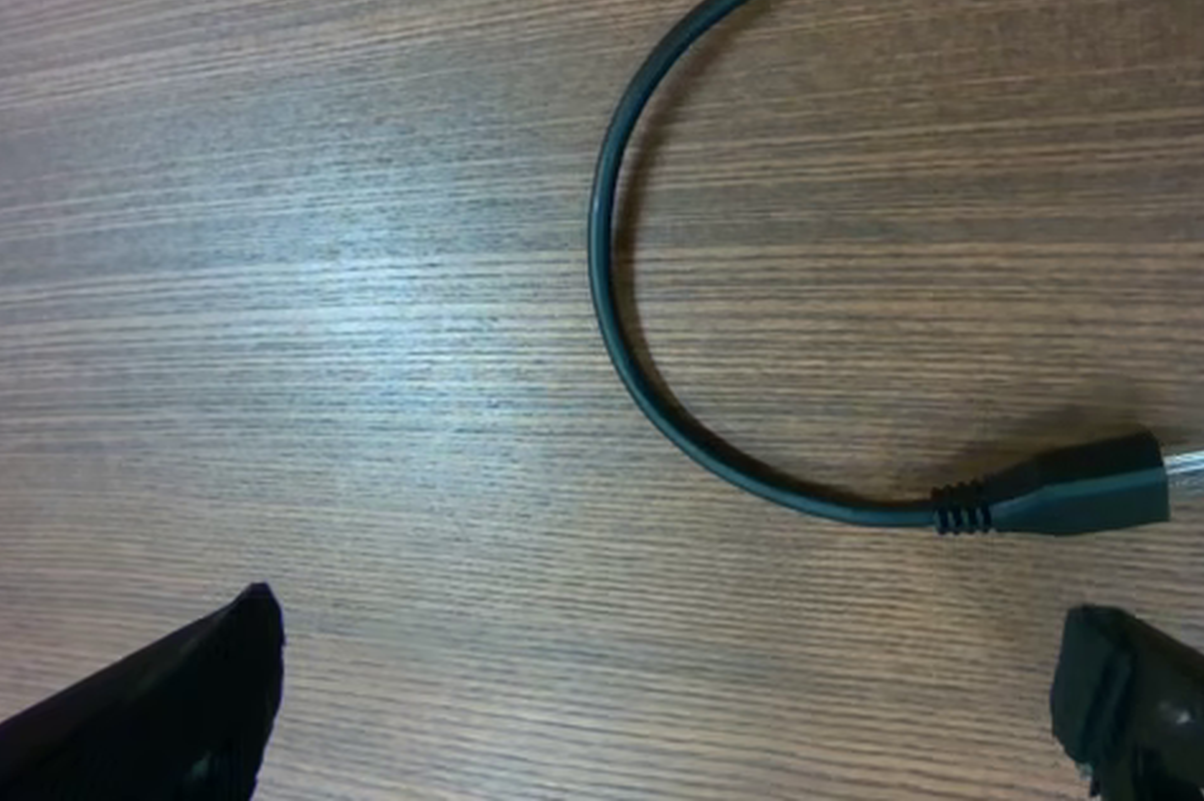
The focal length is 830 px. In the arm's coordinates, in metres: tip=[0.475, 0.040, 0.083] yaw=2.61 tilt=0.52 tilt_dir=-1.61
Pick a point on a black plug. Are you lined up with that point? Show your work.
Black plug: pixel (1086, 487)
Where the gripper would land: (790, 508)
Offset right in the image ≈ 0.057 m
Offset up in the image ≈ 0.009 m
Image right, in the arm's axes = (cos(yaw), sin(yaw)) = (cos(2.61), sin(2.61)) = (-0.862, 0.507)
Image up, in the arm's axes = (-sin(yaw), cos(yaw)) = (-0.507, -0.862)
Move = offset right × image right + offset up × image up = 0.057 × (-0.862, 0.507) + 0.009 × (-0.507, -0.862) = (-0.054, 0.021) m
Goal = tip + move = (0.475, 0.040) + (-0.054, 0.021) = (0.421, 0.061) m
Distance to move = √((-0.054)² + 0.021²) = 0.058 m
Lined up (within 0.02 m)? 0.058 ≥ 0.02, so no
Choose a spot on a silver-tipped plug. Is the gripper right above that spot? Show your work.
Silver-tipped plug: pixel (1192, 462)
Where the gripper would land: (790, 508)
Offset right in the image ≈ 0.079 m
Offset up in the image ≈ 0.013 m
Image right, in the arm's axes = (cos(yaw), sin(yaw)) = (cos(2.61), sin(2.61)) = (-0.862, 0.507)
Image up, in the arm's axes = (-sin(yaw), cos(yaw)) = (-0.507, -0.862)
Move = offset right × image right + offset up × image up = 0.079 × (-0.862, 0.507) + 0.013 × (-0.507, -0.862) = (-0.075, 0.029) m
Goal = tip + move = (0.475, 0.040) + (-0.075, 0.029) = (0.400, 0.069) m
Distance to move = √((-0.075)² + 0.029²) = 0.080 m
Lined up (within 0.02 m)? 0.080 ≥ 0.02, so no
